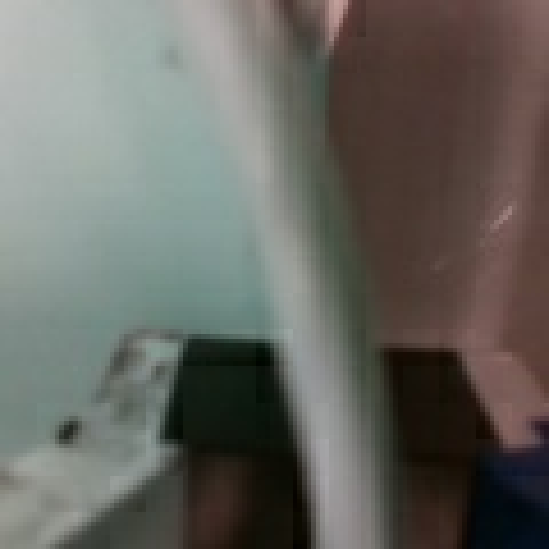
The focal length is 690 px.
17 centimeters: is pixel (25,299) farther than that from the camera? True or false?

false

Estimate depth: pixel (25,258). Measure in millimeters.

115 millimeters

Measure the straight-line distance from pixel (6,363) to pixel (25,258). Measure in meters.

0.020 meters

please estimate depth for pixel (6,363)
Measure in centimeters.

12.2 centimeters

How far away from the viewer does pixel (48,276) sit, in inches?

4.6 inches

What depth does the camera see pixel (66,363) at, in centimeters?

12.0 centimeters

